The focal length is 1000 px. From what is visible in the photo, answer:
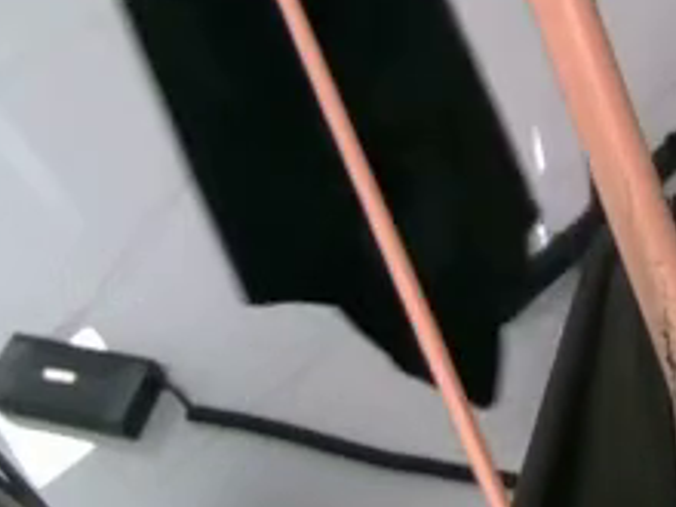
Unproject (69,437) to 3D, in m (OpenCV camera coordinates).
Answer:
(-0.321, 0.229, 1.345)

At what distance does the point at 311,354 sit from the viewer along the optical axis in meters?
1.32

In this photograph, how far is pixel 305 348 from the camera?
52.25 inches

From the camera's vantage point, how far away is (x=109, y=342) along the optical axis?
4.606 ft

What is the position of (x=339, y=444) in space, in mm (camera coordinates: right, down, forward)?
(6, 232, 1246)

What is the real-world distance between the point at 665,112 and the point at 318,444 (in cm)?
66.8

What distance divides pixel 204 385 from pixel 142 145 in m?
0.42

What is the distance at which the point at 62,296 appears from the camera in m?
1.46

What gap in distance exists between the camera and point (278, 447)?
1.26 metres

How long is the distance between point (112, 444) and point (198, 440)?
10.8 cm

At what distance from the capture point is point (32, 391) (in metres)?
1.36

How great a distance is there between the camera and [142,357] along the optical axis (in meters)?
1.38

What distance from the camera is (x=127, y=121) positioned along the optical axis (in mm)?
1613

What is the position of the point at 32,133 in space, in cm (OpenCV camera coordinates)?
(-44.0, -17.9, 163.9)

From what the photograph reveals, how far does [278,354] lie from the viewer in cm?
133.4
